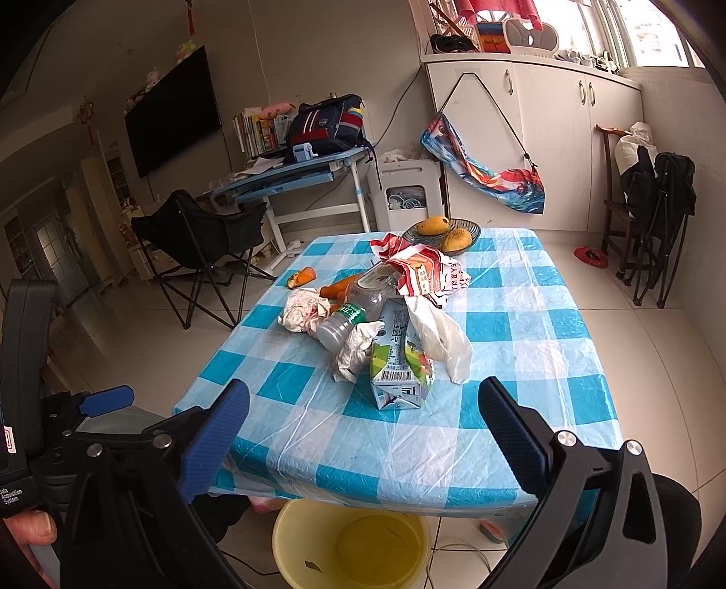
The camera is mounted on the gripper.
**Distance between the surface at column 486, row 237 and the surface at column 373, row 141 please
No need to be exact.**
Measured point to point, the surface at column 486, row 237 and the surface at column 373, row 141 are 121 cm apart.

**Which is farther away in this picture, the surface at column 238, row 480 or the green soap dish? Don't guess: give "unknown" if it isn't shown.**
unknown

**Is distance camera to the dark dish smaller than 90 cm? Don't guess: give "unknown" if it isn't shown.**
Yes

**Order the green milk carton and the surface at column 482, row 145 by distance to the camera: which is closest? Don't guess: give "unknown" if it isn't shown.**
In the depth comparison of the green milk carton and the surface at column 482, row 145, the closer one is the green milk carton.

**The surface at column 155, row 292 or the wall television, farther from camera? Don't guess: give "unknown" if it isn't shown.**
Measured from the camera, the farther of the surface at column 155, row 292 and the wall television is the surface at column 155, row 292.

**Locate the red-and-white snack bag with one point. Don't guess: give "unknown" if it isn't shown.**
column 427, row 267

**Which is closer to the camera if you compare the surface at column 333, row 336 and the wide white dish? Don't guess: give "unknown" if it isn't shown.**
unknown

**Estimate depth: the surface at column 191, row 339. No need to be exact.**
From where the picture was taken, the surface at column 191, row 339 is about 122 cm away.

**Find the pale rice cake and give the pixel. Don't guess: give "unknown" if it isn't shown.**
unknown

